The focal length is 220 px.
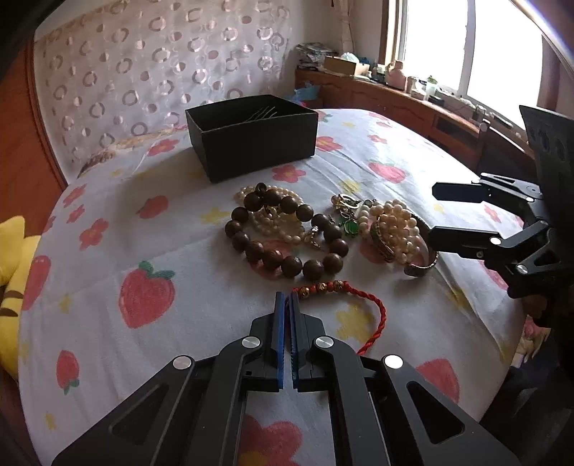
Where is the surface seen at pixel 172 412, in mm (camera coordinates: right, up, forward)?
(-32, -46, 41)

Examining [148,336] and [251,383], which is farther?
[148,336]

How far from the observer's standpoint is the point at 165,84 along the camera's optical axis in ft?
4.214

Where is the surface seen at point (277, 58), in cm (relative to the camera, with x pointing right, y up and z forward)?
(-8.7, 176.9, 155.1)

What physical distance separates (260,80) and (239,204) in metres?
2.125

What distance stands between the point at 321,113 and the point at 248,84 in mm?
1824

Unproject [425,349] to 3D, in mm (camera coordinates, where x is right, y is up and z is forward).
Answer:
(87, -66, 106)

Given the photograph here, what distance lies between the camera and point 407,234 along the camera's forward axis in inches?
5.58

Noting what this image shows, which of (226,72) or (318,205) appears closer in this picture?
(318,205)

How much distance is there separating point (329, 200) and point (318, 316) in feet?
0.362

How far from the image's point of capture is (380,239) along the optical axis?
14.6 cm

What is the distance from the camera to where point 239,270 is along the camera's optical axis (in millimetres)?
145

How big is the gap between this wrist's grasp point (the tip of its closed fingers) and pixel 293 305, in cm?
2.6

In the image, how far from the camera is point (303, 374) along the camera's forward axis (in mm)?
65

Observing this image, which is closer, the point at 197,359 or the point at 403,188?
the point at 197,359

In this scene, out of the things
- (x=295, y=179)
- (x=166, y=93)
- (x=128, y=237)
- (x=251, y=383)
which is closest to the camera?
(x=251, y=383)

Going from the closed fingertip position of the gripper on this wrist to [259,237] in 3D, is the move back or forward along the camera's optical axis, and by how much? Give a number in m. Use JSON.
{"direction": "forward", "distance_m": 0.033}

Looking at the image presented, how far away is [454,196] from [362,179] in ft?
0.332

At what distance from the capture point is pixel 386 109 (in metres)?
1.193

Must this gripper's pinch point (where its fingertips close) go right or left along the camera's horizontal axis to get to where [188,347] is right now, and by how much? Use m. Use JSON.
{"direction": "left", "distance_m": 0.057}

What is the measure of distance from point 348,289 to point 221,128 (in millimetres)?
168

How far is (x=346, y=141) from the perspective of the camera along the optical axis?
29.2 cm

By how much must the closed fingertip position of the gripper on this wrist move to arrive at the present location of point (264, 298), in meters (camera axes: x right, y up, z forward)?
(-0.013, 0.002, 0.001)

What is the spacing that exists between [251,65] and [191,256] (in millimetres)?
2153

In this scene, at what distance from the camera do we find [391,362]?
2.47 inches

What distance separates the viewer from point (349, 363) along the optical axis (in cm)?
6.4

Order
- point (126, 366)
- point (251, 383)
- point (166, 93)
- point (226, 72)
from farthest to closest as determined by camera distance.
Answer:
1. point (226, 72)
2. point (166, 93)
3. point (126, 366)
4. point (251, 383)
